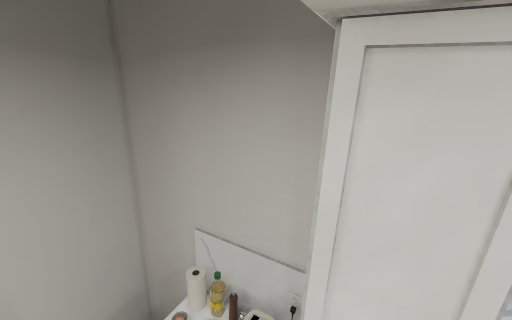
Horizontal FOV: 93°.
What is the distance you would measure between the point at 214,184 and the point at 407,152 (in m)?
0.955

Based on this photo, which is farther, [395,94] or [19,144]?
[19,144]

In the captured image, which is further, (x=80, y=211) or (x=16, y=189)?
(x=80, y=211)

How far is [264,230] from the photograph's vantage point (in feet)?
4.022

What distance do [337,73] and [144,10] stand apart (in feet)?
3.724

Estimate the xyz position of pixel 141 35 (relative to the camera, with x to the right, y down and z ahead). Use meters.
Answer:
(-0.601, -0.653, 1.280)

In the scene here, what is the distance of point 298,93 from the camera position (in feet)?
3.145

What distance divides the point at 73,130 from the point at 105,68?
388 mm

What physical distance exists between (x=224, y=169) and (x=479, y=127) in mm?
980

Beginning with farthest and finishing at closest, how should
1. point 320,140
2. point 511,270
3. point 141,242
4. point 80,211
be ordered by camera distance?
point 141,242
point 80,211
point 320,140
point 511,270

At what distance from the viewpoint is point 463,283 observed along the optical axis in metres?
0.571

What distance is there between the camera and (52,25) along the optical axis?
1.137 meters

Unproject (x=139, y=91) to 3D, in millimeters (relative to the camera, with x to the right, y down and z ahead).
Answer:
(-670, -394, 1402)

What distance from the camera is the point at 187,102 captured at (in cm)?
124.9

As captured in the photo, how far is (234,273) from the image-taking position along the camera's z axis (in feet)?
4.563

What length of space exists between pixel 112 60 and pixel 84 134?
451 millimetres

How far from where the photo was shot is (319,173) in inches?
26.92

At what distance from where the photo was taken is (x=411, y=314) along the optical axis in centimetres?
65.2

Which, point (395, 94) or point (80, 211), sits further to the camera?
point (80, 211)

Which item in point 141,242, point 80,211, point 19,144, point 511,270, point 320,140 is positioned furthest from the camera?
point 141,242

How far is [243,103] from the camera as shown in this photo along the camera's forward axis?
3.579 ft

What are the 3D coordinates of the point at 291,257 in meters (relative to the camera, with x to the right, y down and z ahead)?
(0.173, 0.475, 1.189)

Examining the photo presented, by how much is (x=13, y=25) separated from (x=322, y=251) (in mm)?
1506
